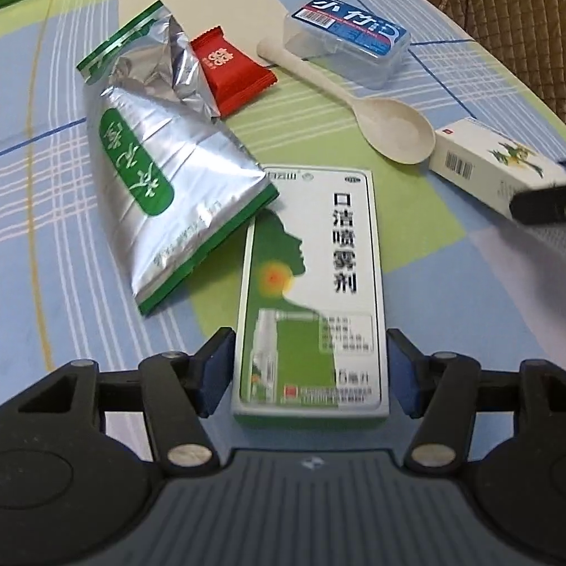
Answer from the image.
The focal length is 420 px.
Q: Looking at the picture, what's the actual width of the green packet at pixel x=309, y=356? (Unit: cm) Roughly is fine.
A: 5 cm
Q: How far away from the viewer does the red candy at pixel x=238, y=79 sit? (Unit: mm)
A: 245 mm
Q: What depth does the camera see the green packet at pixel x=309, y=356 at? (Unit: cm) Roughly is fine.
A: 14 cm
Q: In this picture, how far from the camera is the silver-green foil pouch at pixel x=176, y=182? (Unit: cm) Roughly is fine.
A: 17 cm
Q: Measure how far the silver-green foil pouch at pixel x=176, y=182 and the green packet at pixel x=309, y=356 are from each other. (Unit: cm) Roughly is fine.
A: 9 cm
